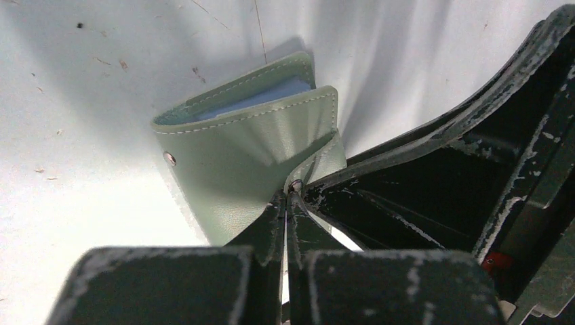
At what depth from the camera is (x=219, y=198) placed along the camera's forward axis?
0.427 ft

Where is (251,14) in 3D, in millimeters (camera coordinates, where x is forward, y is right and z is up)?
(115, -15, 59)

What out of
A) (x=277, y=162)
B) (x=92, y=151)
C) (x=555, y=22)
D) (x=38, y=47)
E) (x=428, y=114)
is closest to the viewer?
(x=555, y=22)

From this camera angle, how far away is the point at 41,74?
0.094m

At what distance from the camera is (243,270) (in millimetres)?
33

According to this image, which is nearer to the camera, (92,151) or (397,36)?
(92,151)

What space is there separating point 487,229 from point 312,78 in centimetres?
9.4

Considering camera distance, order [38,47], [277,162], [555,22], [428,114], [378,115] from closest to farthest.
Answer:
[555,22] → [38,47] → [277,162] → [378,115] → [428,114]

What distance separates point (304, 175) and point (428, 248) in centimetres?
6.4

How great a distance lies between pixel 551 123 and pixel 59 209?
0.166m

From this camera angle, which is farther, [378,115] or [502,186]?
[378,115]

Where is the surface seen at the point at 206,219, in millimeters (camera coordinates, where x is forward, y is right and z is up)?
(136, -39, -27)

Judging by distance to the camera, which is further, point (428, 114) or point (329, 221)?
point (428, 114)

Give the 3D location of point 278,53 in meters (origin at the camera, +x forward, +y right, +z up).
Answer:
(0.128, -0.005, 0.048)

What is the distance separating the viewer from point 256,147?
0.412ft

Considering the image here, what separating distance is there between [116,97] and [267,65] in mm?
61

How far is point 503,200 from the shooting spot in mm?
83

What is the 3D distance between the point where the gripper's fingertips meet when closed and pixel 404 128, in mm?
98

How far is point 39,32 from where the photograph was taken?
0.292ft

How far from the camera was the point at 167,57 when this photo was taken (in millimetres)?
108

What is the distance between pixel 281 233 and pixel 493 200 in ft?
0.221

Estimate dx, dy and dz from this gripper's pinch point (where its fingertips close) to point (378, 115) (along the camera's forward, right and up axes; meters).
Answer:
(0.026, 0.055, 0.048)

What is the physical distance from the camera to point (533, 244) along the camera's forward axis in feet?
0.280

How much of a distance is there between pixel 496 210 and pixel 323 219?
7.7 centimetres

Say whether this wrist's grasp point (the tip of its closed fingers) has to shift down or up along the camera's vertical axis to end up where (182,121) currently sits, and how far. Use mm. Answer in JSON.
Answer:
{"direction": "up", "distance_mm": 36}

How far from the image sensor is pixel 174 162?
11.8 centimetres

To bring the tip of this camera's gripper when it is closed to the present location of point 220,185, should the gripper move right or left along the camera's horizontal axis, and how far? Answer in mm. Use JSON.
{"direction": "left", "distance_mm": 29}
